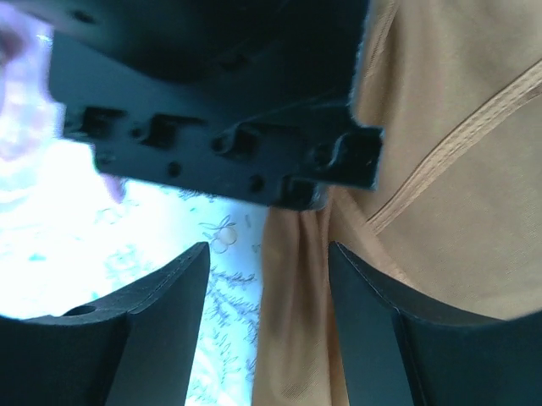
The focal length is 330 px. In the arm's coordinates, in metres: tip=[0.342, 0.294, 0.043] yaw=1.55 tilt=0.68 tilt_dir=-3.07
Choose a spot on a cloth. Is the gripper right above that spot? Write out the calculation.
Cloth: pixel (450, 224)
Spot straight below the gripper: (272, 234)
Offset right in the picture ≈ 0.091 m
Offset up in the picture ≈ 0.007 m
Picture right, in the arm's axes = (cos(yaw), sin(yaw)) = (cos(1.55), sin(1.55)) = (0.021, 1.000)
Picture up, in the arm's axes = (-sin(yaw), cos(yaw)) = (-1.000, 0.021)
Move = offset right × picture right + offset up × picture up = 0.091 × (0.021, 1.000) + 0.007 × (-1.000, 0.021) = (-0.005, 0.091) m
Target = tip + move = (0.342, 0.294) + (-0.005, 0.091) = (0.337, 0.385) m
Distance to move = √((-0.005)² + 0.091²) = 0.091 m
Lined up (within 0.02 m)? 0.091 ≥ 0.02, so no
